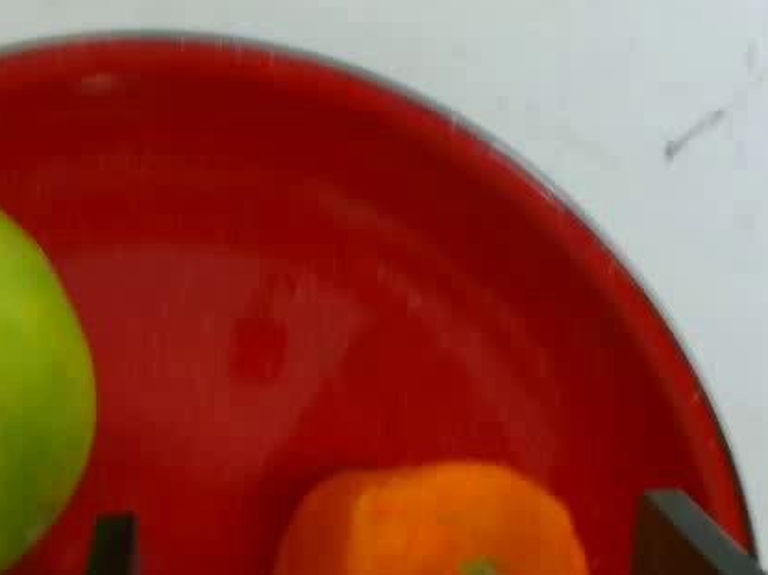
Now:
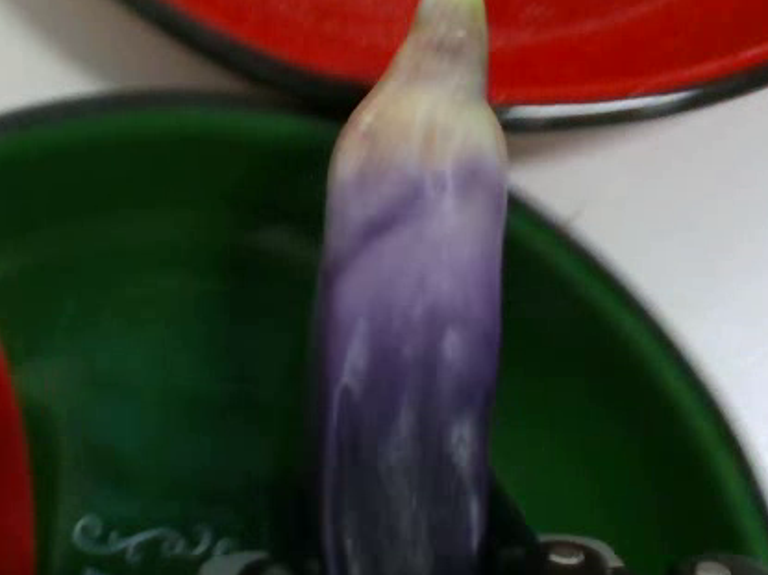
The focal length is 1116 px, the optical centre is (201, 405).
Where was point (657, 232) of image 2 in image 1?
out of view
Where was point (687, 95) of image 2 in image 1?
out of view
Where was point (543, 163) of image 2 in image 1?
out of view
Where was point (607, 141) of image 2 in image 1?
out of view
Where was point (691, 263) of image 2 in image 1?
out of view
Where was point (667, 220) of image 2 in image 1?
out of view
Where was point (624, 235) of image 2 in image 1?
out of view
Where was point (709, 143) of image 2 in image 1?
out of view
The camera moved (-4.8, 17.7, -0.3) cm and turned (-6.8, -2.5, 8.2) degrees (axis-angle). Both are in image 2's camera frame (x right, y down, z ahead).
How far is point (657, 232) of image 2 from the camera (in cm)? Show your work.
Match in image 1: out of view, so can't triangulate
Estimated depth ≈ 26.3 cm
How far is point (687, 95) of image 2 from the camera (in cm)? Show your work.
Match in image 1: out of view, so can't triangulate
Estimated depth ≈ 22.6 cm
